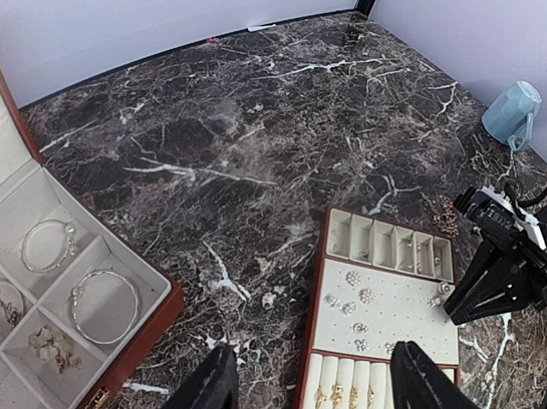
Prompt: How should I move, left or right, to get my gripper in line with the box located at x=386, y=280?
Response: My answer: right.

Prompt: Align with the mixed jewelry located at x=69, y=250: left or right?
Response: Left, that's it.

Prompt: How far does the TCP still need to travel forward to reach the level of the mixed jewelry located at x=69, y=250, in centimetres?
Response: About 14.7 centimeters.

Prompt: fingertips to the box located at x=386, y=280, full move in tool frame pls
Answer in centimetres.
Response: Move 7.3 centimeters right, 13.2 centimeters down and 18.9 centimeters forward.

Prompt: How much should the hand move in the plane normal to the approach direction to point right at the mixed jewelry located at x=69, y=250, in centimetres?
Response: Move 22.1 centimeters left and 7.8 centimeters down.

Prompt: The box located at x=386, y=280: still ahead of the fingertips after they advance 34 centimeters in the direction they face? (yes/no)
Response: no

